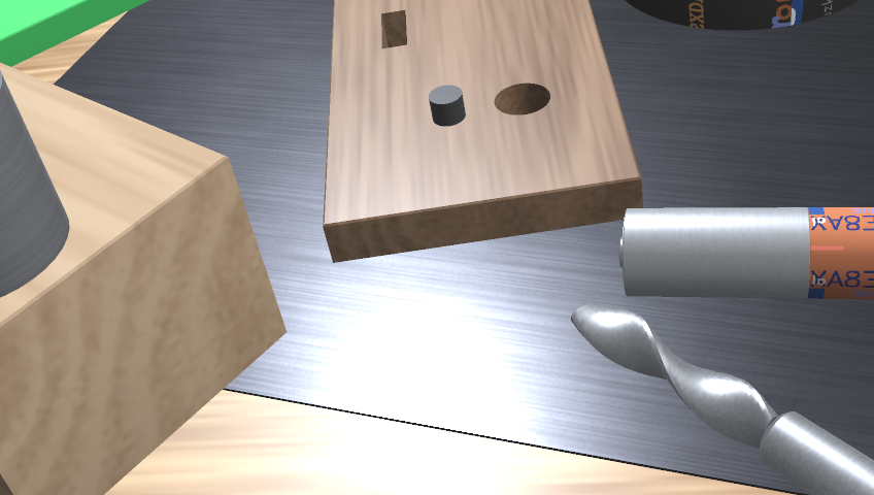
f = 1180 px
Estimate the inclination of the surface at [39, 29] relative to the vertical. 1 deg
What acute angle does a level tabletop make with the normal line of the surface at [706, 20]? 3 deg
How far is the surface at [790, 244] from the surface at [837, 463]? 6 centimeters
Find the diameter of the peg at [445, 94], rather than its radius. 1 centimeter
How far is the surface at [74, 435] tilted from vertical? 0 deg
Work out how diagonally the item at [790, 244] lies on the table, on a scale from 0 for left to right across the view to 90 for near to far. 11 deg
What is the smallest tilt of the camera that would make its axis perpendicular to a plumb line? 40 deg
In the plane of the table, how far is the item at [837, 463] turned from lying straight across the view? 50 deg
